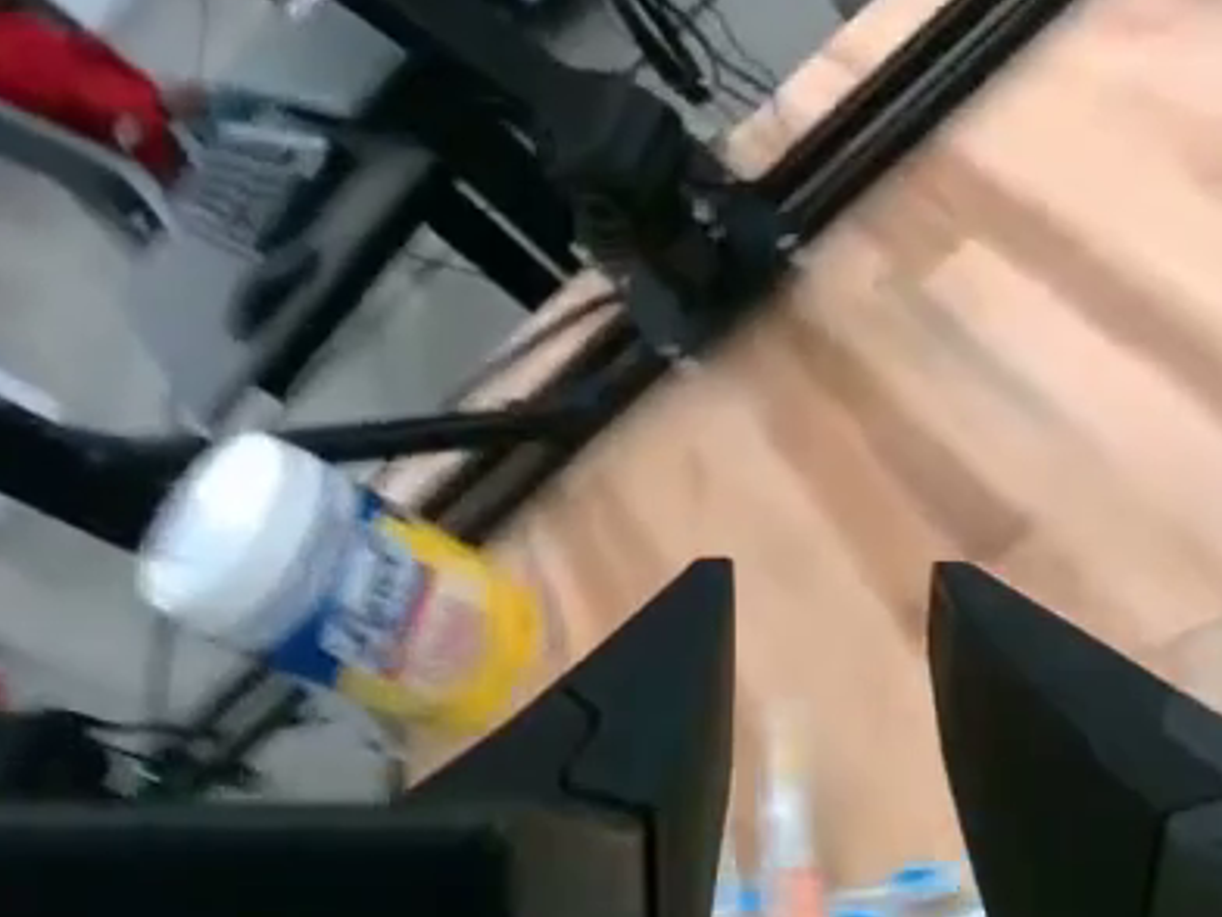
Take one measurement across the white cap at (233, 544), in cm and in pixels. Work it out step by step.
Real size ≈ 10.3 cm
Edge pixels: (200, 631), (274, 439)
Apparent size = √((274 − 200)² + (631 − 439)²) = 206 px
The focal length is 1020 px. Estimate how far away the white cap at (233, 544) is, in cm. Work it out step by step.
Distance from the camera = focal length × real size / apparent size = 1020 × 10.3 / 206 = 51.0 cm
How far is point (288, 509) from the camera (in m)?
0.509
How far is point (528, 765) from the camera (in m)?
0.063
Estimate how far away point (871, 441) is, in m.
0.576
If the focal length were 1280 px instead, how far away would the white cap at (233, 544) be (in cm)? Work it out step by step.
Distance from the camera = focal length × real size / apparent size = 1280 × 10.3 / 206 = 64.0 cm
